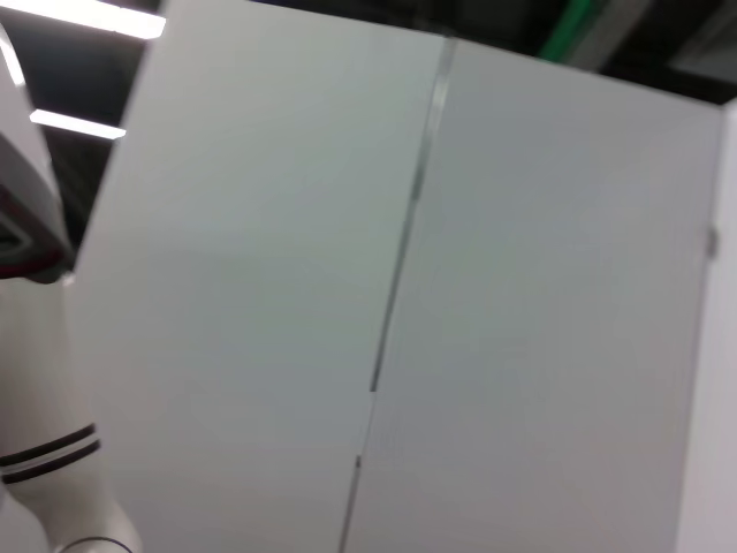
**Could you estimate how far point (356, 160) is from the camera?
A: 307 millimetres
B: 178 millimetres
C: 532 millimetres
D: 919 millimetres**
D

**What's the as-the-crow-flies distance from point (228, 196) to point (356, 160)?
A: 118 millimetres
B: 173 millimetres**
B

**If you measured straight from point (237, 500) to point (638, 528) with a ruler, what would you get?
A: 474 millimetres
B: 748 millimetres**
A

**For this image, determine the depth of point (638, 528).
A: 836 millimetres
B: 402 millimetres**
A

